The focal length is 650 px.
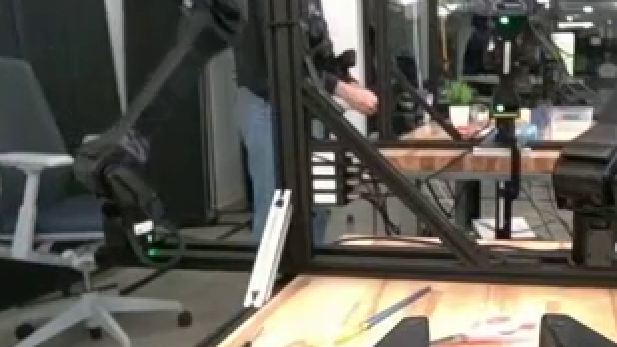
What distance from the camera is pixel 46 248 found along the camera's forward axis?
244.5cm

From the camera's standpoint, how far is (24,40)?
2834 millimetres

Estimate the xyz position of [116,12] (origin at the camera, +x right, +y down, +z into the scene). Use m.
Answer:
(-0.891, -0.759, 3.473)

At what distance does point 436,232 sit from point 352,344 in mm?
205

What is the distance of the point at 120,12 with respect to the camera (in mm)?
3487

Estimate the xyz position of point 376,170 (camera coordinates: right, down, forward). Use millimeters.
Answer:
(80, -3, 765)

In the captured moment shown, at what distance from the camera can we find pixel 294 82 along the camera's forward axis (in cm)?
78.1

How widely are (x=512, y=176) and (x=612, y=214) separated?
102.9 centimetres

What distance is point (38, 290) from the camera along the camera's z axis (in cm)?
302.8

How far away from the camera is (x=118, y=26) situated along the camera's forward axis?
3.458m

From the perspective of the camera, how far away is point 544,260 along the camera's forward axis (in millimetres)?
753

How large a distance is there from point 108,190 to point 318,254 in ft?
0.912

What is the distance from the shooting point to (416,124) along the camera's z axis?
7.247 feet

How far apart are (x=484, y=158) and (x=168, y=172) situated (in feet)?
6.642

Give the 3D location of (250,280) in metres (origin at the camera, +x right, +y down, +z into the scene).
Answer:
(-0.062, 0.120, 0.746)

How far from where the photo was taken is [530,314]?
2.080 ft

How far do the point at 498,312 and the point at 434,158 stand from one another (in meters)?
1.190
